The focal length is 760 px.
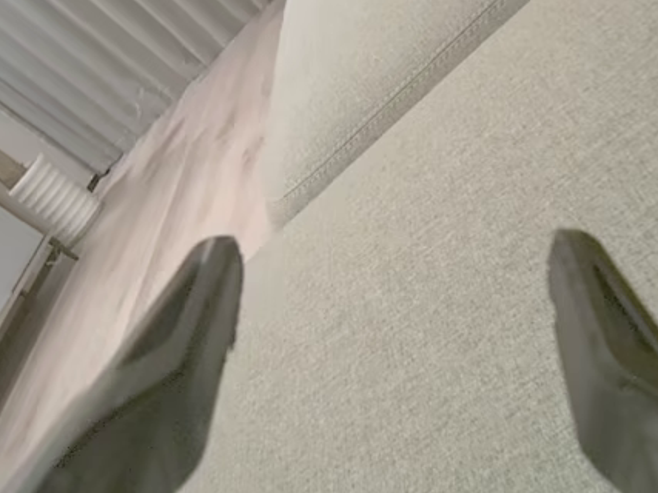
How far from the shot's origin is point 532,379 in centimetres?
22.9

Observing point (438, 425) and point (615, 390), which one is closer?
point (615, 390)

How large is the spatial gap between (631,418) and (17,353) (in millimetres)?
3194

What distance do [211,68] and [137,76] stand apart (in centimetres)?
47.7

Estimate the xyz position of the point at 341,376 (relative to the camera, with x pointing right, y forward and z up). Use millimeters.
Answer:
(5, 309, -52)

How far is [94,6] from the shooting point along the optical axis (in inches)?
151.76

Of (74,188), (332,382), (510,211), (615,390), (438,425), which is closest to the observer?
(615,390)

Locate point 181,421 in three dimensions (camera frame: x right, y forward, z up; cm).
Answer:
(-1.6, 8.6, -1.9)

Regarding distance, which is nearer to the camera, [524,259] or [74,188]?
[524,259]

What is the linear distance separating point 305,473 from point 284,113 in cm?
51.4

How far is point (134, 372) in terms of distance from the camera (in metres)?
0.09

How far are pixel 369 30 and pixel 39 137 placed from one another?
3.96 m

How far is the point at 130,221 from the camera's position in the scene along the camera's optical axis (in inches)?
116.82

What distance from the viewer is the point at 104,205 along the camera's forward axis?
364.8 cm

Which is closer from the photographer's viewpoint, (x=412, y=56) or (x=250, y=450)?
(x=250, y=450)

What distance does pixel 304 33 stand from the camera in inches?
34.74

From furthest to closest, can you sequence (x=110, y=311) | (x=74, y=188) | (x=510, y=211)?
(x=74, y=188) → (x=110, y=311) → (x=510, y=211)

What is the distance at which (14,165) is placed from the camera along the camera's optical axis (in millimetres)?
3552

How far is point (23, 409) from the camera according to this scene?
2373 mm

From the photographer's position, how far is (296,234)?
466 mm

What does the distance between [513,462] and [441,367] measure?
2.08 inches

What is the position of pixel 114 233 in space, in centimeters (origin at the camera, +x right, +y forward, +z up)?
(-83.6, 304.6, 5.5)

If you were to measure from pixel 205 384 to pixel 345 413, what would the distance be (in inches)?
8.10
